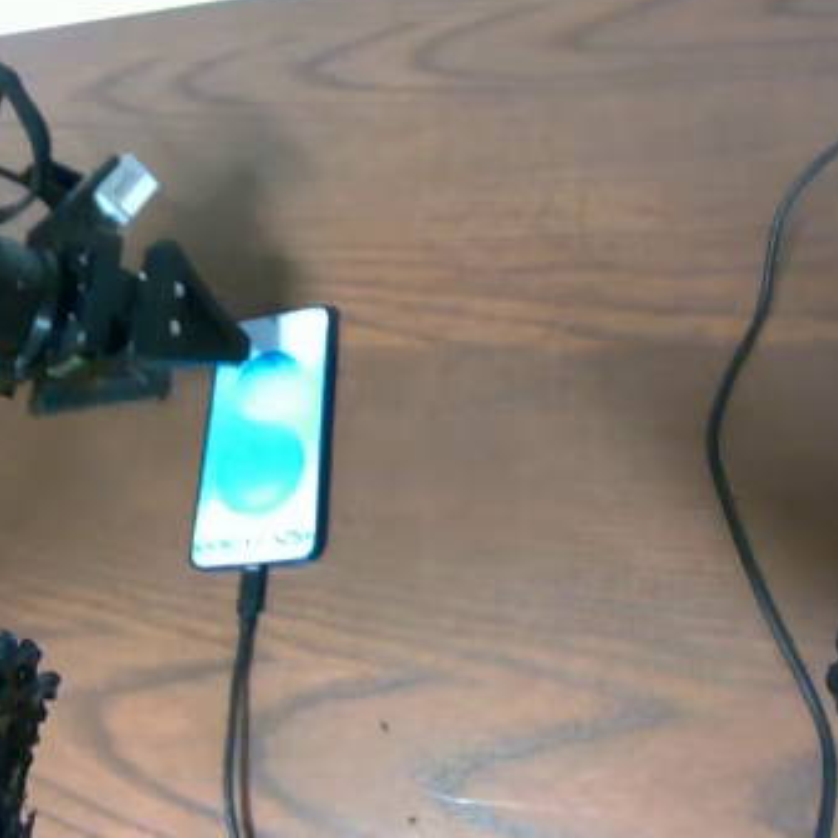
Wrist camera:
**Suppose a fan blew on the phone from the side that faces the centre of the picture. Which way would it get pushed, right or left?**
left

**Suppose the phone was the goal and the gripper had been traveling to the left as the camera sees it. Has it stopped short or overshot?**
stopped short

